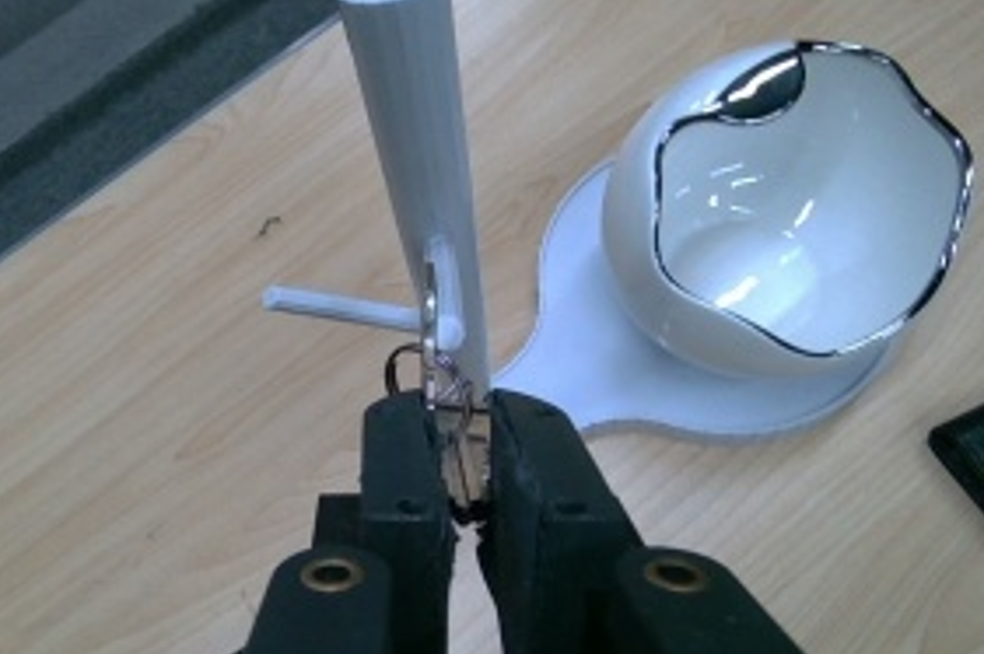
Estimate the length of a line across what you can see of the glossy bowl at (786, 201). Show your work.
Real span: about 13.9 cm
Edge pixels: (655, 340), (910, 85)
Span in pixels = sqrt((910 - 655)^2 + (340 - 85)^2) = 361 px
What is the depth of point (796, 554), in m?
0.327
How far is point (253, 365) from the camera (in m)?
0.404
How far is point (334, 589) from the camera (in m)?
0.070
